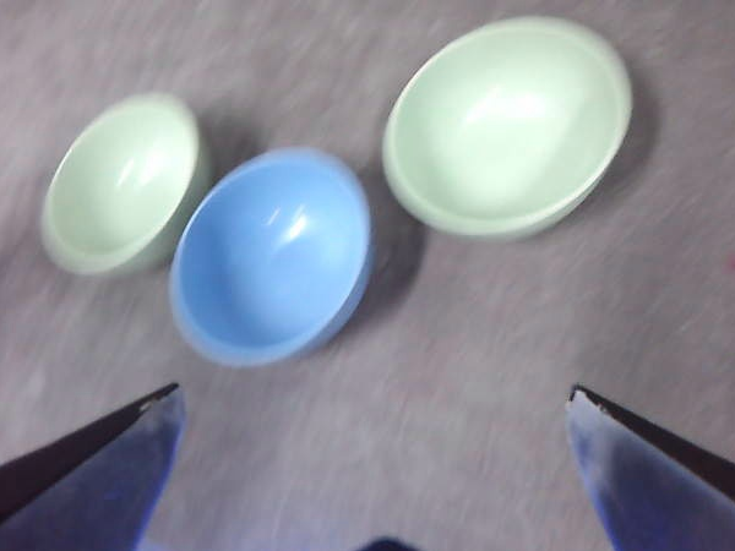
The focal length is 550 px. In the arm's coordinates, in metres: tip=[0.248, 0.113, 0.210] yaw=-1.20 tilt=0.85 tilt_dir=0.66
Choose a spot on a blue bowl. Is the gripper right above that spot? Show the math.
Blue bowl: pixel (268, 276)
Going straight down, the gripper lands at: (488, 485)
Error right in the picture ≈ -0.146 m
Error up in the picture ≈ 0.147 m
Picture right, in the arm's axes = (cos(yaw), sin(yaw)) = (cos(-1.20), sin(-1.20)) = (0.362, -0.932)
Picture up, in the arm's axes = (-sin(yaw), cos(yaw)) = (0.932, 0.362)
Move = error right * picture right + error up * picture up = -0.146 * (0.362, -0.932) + 0.147 * (0.932, 0.362) = (0.084, 0.189) m
Target = tip + move = (0.248, 0.113) + (0.084, 0.189) = (0.332, 0.302) m
Distance to move = sqrt(0.084^2 + 0.189^2) = 0.207 m
Lined up (within 0.02 m)? 0.207 >= 0.02, so no
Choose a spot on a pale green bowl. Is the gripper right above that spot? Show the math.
Pale green bowl: pixel (506, 129)
Going straight down, the gripper lands at: (488, 485)
Error right in the picture ≈ 0.033 m
Error up in the picture ≈ 0.229 m
Picture right, in the arm's axes = (cos(yaw), sin(yaw)) = (cos(-1.20), sin(-1.20)) = (0.362, -0.932)
Picture up, in the arm's axes = (-sin(yaw), cos(yaw)) = (0.932, 0.362)
Move = error right * picture right + error up * picture up = 0.033 * (0.362, -0.932) + 0.229 * (0.932, 0.362) = (0.225, 0.052) m
Target = tip + move = (0.248, 0.113) + (0.225, 0.052) = (0.473, 0.165) m
Distance to move = sqrt(0.225^2 + 0.052^2) = 0.231 m
Lined up (within 0.02 m)? 0.231 >= 0.02, so no
